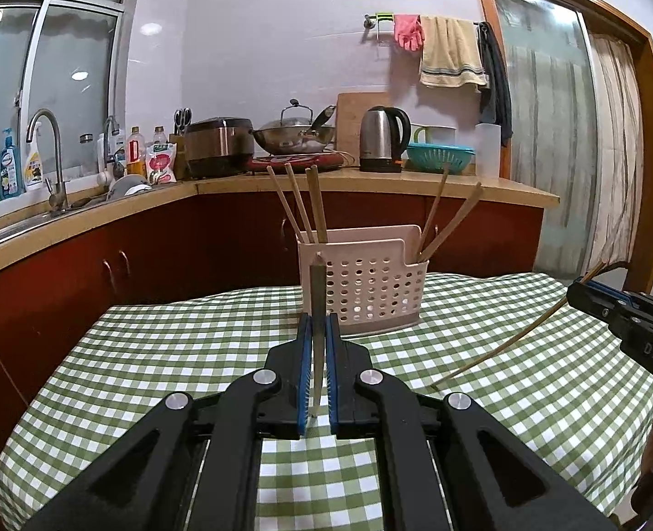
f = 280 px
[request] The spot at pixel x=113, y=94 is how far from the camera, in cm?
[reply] 94.2 cm
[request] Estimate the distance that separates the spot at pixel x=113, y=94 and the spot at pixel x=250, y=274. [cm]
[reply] 124.9 cm
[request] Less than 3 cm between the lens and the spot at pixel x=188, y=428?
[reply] no
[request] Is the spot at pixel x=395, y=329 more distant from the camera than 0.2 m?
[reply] yes
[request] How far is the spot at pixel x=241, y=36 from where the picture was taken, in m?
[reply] 1.123 m
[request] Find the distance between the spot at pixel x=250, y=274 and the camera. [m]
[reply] 0.948 m
